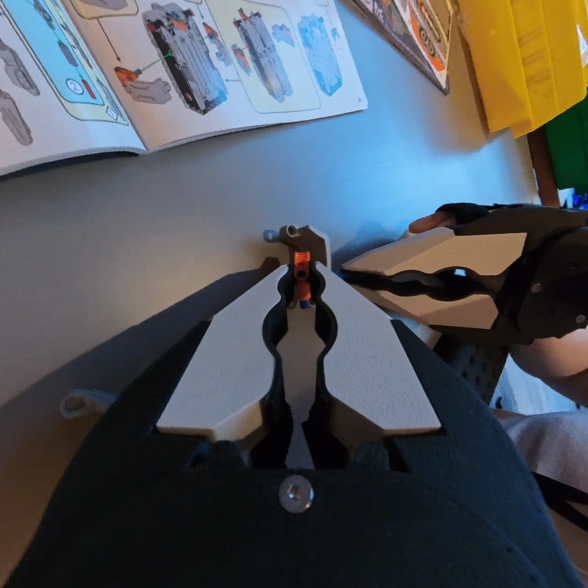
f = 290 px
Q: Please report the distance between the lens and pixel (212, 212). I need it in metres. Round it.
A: Maybe 0.15 m.
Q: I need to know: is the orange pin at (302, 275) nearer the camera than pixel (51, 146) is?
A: no
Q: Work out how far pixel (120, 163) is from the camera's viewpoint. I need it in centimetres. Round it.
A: 12 cm from the camera.
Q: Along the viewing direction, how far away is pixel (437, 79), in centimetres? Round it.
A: I'd say 31 cm.
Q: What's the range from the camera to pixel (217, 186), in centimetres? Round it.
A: It's about 15 cm away.
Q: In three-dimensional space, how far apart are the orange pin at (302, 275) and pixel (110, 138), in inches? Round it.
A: It comes to 4 in.
